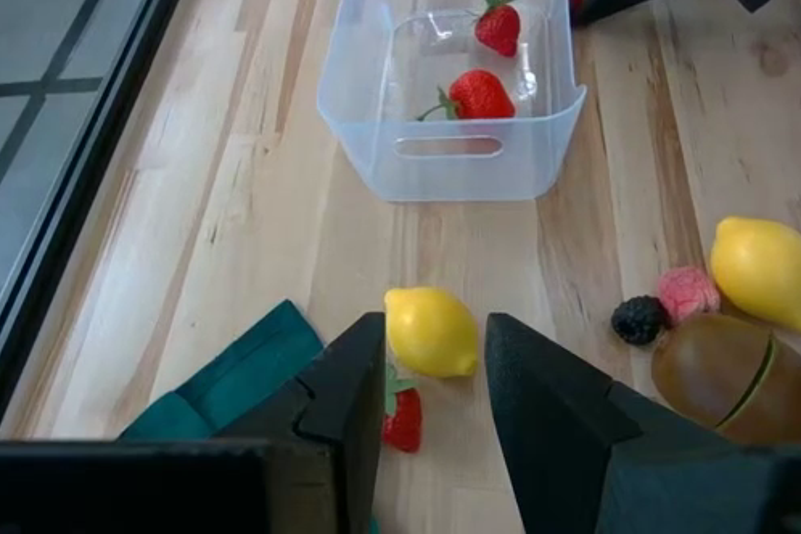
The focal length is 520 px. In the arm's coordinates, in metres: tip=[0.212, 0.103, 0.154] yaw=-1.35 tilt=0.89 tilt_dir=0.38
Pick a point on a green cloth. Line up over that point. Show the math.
Green cloth: at (277, 348)
Spot straight below the gripper: (489, 460)
Gap right in the image: about -0.116 m
Gap up in the image: about 0.064 m
Image right, in the arm's axes = (cos(yaw), sin(yaw)) = (cos(-1.35), sin(-1.35)) = (0.219, -0.976)
Image up, in the arm's axes = (-sin(yaw), cos(yaw)) = (0.976, 0.219)
Move = gap right * image right + gap up * image up = -0.116 * (0.219, -0.976) + 0.064 * (0.976, 0.219) = (0.037, 0.127) m
Goal = tip + move = (0.212, 0.103) + (0.037, 0.127) = (0.249, 0.230) m
Length of the move = sqrt(0.037^2 + 0.127^2) = 0.132 m
Already lined up (within 0.02 m)? 0.132 >= 0.02, so no
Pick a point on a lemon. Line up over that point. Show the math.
Lemon: at (431, 325)
Spot straight below the gripper: (489, 460)
Gap right in the image: about -0.022 m
Gap up in the image: about 0.059 m
Image right, in the arm's axes = (cos(yaw), sin(yaw)) = (cos(-1.35), sin(-1.35)) = (0.219, -0.976)
Image up, in the arm's axes = (-sin(yaw), cos(yaw)) = (0.976, 0.219)
Move = gap right * image right + gap up * image up = -0.022 * (0.219, -0.976) + 0.059 * (0.976, 0.219) = (0.053, 0.034) m
Goal = tip + move = (0.212, 0.103) + (0.053, 0.034) = (0.265, 0.137) m
Length of the move = sqrt(0.053^2 + 0.034^2) = 0.063 m
Already lined up (within 0.02 m)? 0.063 >= 0.02, so no
